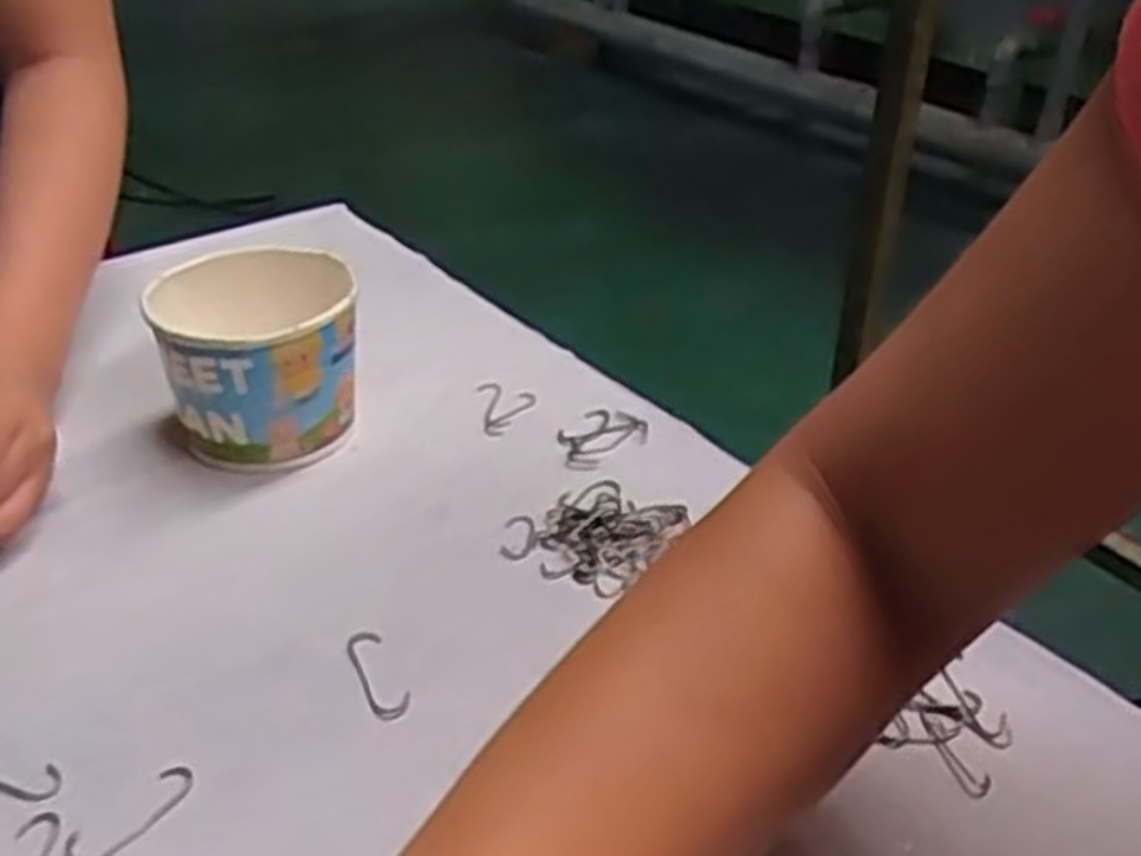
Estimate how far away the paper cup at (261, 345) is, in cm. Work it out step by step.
Endpoints: (248, 247), (248, 471)
True size ≈ 10.3 cm
Size in pixels = 471 − 247 = 224 px
Focal length ≈ 1150 px
Depth = focal length × true size / size in pixels = 1150 × 10.3 / 224 = 52.9 cm
